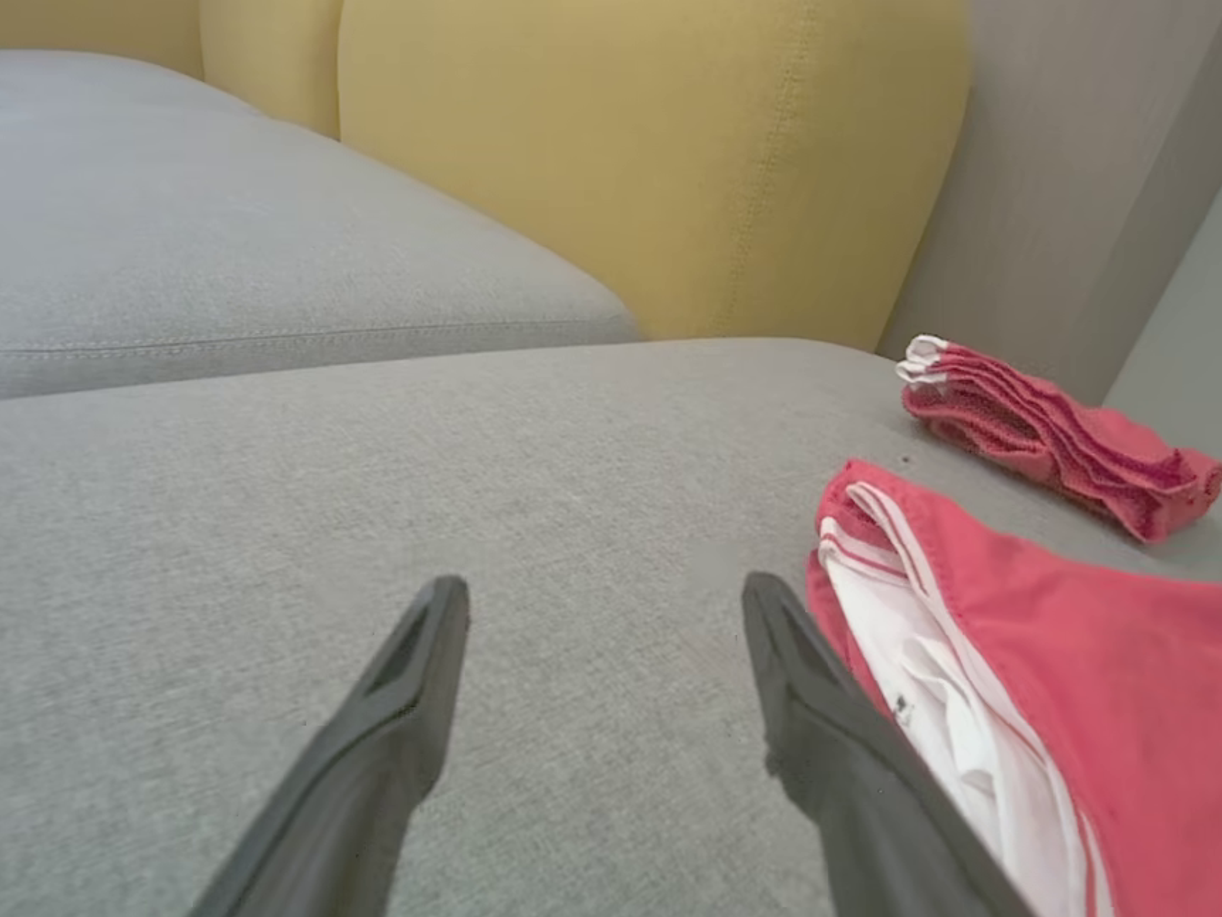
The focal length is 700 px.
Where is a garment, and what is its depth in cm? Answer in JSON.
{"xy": [1001, 413], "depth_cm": 35.1}
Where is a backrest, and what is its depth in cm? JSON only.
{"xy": [705, 139], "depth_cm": 63.9}
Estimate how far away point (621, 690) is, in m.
0.182
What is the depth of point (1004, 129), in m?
0.704
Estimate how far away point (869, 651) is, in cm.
20.0
